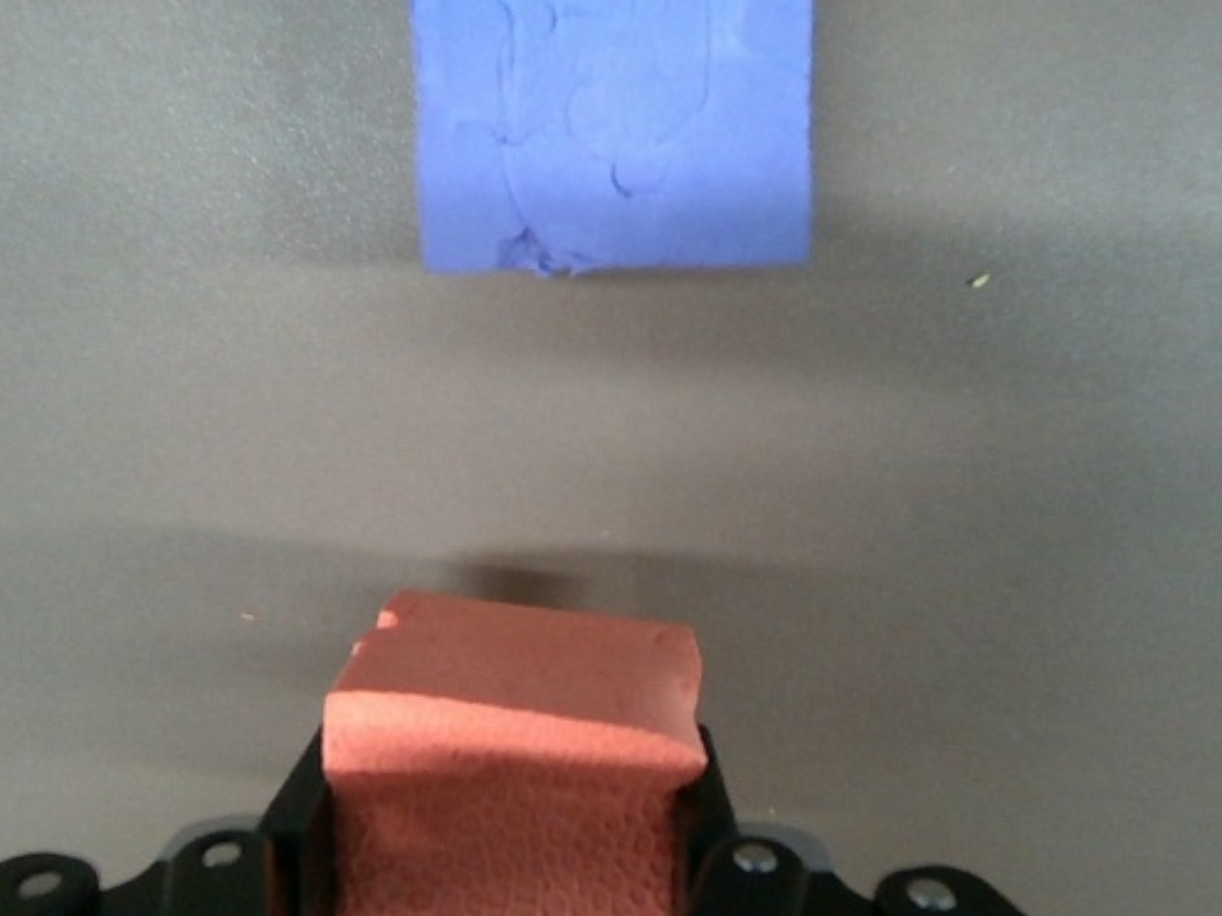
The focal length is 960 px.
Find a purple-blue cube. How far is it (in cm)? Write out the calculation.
Position in the image: (611, 6)
Edges: (419, 70), (811, 56)
Apparent span = √((811 - 419)² + (70 - 56)²) = 392 px
True span ≈ 5.9 cm
Depth = focal length · true span / apparent span = 960 · 5.9 / 392 = 14.4 cm
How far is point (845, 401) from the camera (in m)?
0.214
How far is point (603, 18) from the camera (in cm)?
14.2
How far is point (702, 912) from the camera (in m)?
0.105
